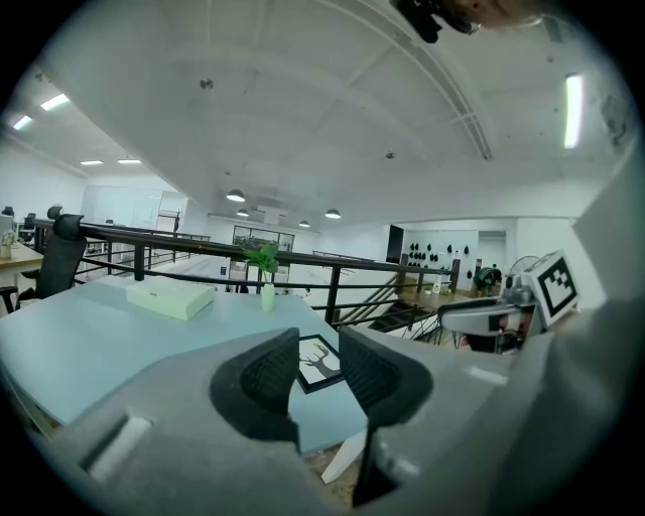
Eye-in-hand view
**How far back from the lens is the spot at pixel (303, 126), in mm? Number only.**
2631

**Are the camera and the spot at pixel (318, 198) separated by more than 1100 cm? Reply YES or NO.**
NO.

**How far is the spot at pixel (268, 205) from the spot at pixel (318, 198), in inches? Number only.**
84.1

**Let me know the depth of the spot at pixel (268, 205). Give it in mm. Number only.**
5930

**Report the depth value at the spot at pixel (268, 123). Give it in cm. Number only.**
247.1

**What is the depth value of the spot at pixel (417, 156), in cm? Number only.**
283.3

